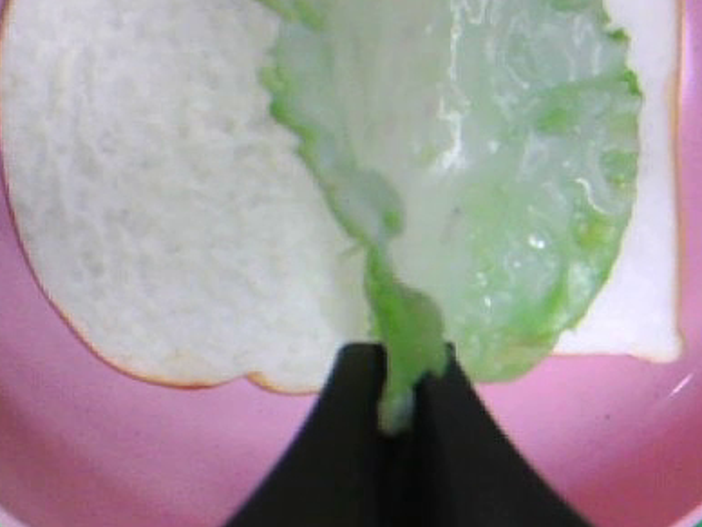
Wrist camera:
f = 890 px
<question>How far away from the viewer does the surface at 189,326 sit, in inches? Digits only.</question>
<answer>6.9</answer>
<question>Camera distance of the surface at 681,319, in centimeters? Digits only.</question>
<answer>19.2</answer>
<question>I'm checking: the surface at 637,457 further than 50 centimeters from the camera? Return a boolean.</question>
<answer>False</answer>
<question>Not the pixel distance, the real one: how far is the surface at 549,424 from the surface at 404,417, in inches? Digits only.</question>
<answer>4.6</answer>
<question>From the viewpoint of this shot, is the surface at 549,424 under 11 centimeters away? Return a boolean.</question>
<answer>False</answer>
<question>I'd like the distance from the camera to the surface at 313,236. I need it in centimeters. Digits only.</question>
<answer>17.0</answer>
